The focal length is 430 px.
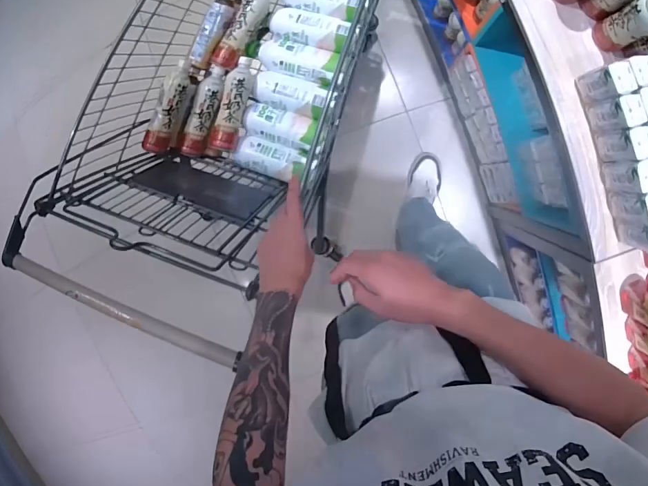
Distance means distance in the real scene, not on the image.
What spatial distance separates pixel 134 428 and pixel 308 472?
1.689 metres

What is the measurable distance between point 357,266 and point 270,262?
121 millimetres

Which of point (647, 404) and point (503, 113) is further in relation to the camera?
point (503, 113)

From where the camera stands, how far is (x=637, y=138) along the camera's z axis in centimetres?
50.3

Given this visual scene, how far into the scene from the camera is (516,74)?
3.070 feet

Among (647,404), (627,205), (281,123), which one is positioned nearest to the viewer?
(647,404)

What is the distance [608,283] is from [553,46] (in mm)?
448

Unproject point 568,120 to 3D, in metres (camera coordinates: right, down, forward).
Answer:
(0.410, -0.226, 0.626)

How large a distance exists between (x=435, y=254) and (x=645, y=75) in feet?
1.726

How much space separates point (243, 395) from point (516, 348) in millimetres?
295

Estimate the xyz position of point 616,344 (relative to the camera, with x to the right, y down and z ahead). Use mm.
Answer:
(571, 185, 674)

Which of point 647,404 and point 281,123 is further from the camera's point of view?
point 281,123

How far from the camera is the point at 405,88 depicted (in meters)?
1.456

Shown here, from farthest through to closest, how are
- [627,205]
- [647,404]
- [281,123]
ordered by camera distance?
[281,123] → [627,205] → [647,404]

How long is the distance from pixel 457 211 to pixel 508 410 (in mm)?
1230

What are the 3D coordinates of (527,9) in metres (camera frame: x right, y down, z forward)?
(0.336, -0.427, 0.607)

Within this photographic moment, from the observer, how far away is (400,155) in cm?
149.0

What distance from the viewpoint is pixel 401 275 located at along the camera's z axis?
49.5 centimetres

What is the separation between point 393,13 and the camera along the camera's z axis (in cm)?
139.3

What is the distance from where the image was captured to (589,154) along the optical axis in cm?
63.1

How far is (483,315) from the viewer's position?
1.428ft

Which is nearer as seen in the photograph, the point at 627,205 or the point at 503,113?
the point at 627,205

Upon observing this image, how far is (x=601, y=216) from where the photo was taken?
0.641 m
